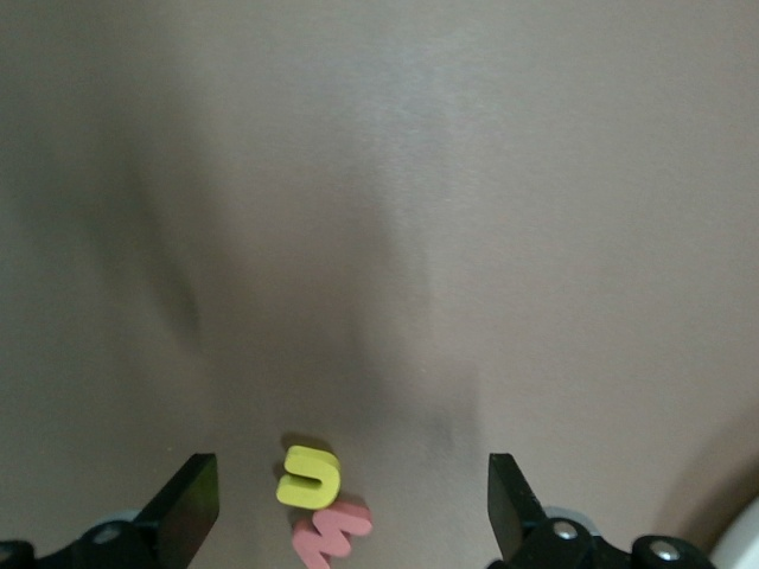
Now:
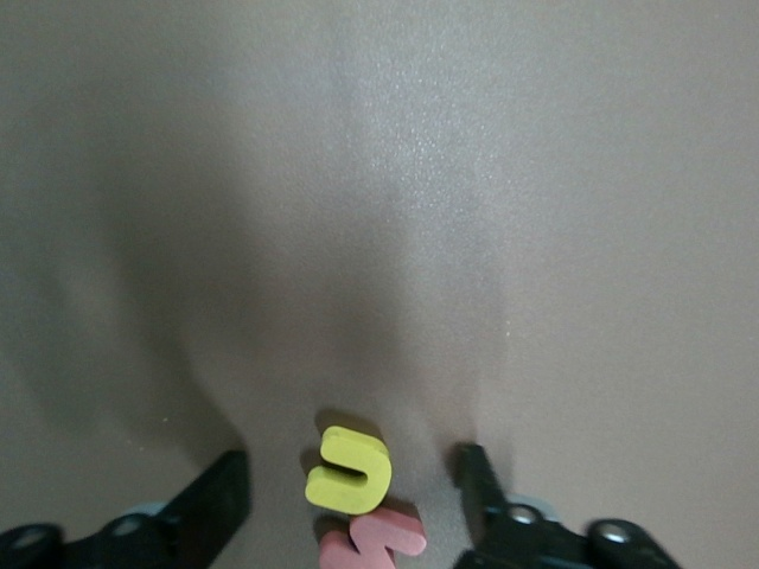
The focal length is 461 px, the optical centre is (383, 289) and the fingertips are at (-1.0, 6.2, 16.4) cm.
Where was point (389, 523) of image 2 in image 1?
[343, 513]
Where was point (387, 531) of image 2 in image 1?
[341, 519]
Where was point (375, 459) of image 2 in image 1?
[327, 469]
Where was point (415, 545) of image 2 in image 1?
[364, 528]
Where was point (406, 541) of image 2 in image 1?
[356, 525]
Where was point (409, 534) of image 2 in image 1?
[359, 519]
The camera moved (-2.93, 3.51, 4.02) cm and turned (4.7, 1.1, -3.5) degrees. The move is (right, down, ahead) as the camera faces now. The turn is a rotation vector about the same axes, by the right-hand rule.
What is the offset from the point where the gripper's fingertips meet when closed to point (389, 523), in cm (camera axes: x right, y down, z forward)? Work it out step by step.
In image 1: (343, 513)
Lens distortion: small
With the camera's turn undone = (343, 513) rotated by (-4.7, -1.1, 3.5) degrees = (317, 559)
Shift in x = 317 − 389 = -72 px
Pixels from centre = 317 − 383 = -66 px
Depth = (focal length × move right − pixels from centre × move ahead) / shift = (461 × (-2.93) − (-66) × 4.02) / (-72) = (-1350.73 − (-265.32)) / (-72) = -1085.41 / (-72) = 15.1 cm
Right of the camera = (x − centre x) × depth / focal length = (389 − 383) × 15.1 / 461 = 0.2 cm
Down from the camera = (y − centre y) × depth / focal length = (523 − 289) × 15.1 / 461 = 7.7 cm
Offset = (right, down, depth) − fingertips = (0.2, 7.7, 15.1) − (-1.0, 6.2, 16.4) = (1.2, 1.5, -1.3) cm
Would closing now pinch that exact spot? maybe
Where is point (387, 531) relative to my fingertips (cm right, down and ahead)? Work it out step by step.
In image 1: (341, 519)
Lens distortion: small
With the camera's turn undone = (341, 519) rotated by (-4.7, -1.1, 3.5) degrees = (314, 565)
Shift in x = 314 − 387 = -73 px
Pixels from centre = 314 − 383 = -69 px
Depth = (focal length × move right − pixels from centre × move ahead) / shift = (461 × (-2.93) − (-69) × 4.02) / (-73) = (-1350.73 − (-277.38)) / (-73) = -1073.35 / (-73) = 14.7 cm
Right of the camera = (x − centre x) × depth / focal length = (387 − 383) × 14.7 / 461 = 0.1 cm
Down from the camera = (y − centre y) × depth / focal length = (531 − 289) × 14.7 / 461 = 7.7 cm
Offset = (right, down, depth) − fingertips = (0.1, 7.7, 14.7) − (-1.0, 6.2, 16.4) = (1.1, 1.5, -1.7) cm
Would closing now pinch that exact spot? maybe
